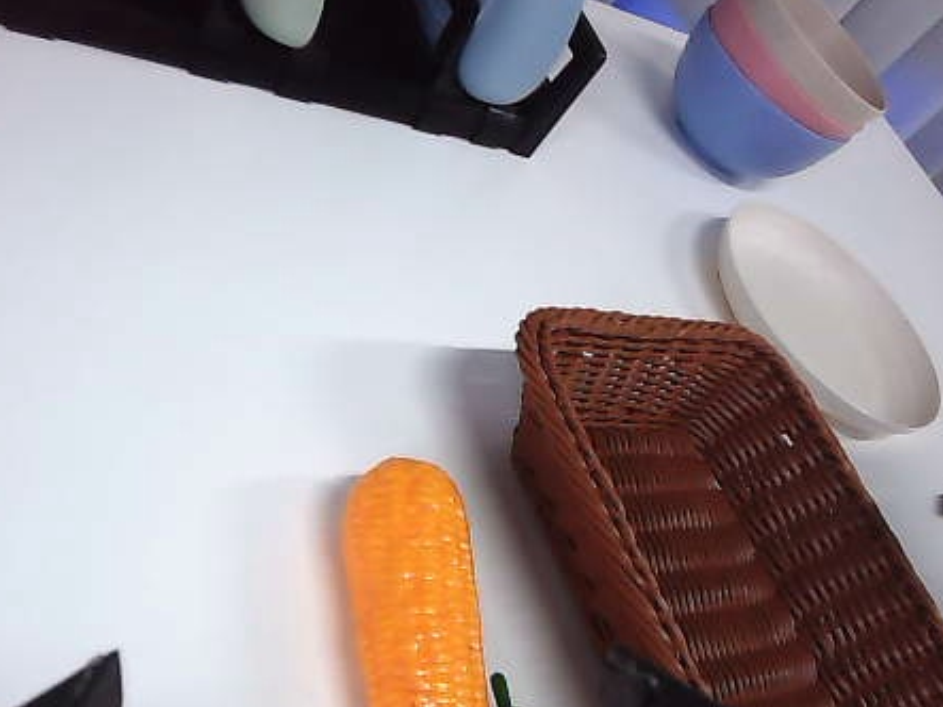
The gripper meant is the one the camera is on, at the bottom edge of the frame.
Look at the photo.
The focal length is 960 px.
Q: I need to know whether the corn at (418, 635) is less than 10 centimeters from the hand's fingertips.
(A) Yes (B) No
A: (B)
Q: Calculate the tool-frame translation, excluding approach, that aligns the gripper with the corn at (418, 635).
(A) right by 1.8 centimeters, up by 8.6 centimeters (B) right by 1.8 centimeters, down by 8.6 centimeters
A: (B)
